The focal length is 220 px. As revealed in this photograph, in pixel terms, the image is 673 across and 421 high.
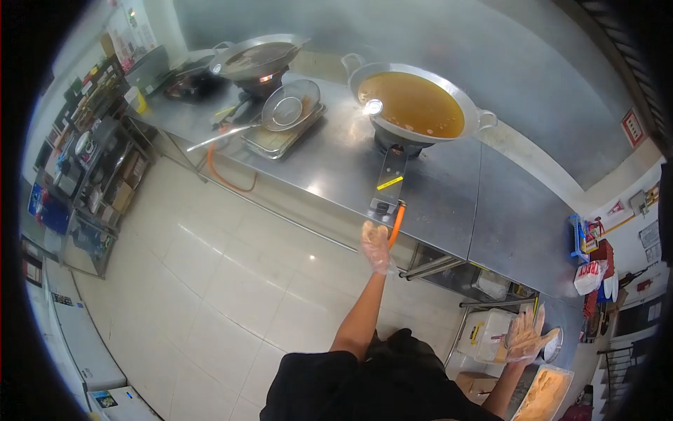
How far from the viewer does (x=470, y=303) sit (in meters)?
1.39

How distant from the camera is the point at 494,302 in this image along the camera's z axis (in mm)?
1264

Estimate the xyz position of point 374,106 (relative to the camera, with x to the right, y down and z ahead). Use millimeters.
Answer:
(72, -303, 564)

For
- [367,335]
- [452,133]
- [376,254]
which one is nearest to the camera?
[367,335]

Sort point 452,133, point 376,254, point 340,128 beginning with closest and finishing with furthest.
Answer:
point 376,254 < point 452,133 < point 340,128

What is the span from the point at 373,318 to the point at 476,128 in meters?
0.70

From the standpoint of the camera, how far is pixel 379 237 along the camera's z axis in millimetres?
656

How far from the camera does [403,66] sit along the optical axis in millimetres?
810

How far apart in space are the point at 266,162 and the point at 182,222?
6.010ft

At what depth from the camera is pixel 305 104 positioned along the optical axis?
2.988ft

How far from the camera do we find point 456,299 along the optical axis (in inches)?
56.96

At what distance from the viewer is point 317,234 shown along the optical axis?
145.9 cm

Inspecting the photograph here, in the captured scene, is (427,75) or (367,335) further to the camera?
(427,75)

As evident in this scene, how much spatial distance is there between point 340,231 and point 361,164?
0.63 meters

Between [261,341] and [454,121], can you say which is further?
[261,341]

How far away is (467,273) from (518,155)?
940 mm

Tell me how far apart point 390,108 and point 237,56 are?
90.7 cm

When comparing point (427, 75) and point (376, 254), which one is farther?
point (427, 75)

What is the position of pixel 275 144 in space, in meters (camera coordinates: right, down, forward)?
(-0.321, -0.291, 0.858)

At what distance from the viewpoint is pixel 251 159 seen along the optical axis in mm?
906

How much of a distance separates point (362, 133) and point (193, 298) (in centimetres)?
174.5

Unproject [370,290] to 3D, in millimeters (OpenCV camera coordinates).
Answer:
(55, 207, 540)

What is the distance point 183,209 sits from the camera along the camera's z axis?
6.166 ft
